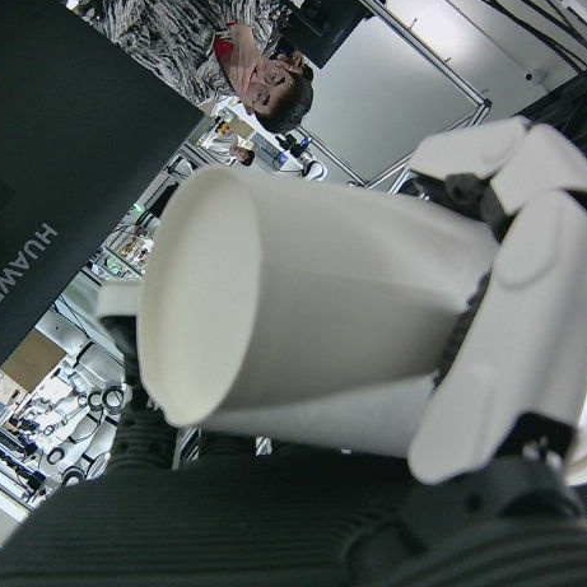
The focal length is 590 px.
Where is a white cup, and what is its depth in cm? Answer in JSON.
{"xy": [301, 303], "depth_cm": 10.4}
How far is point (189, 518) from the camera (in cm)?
10.4
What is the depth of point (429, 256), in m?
0.111
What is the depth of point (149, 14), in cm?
170.8
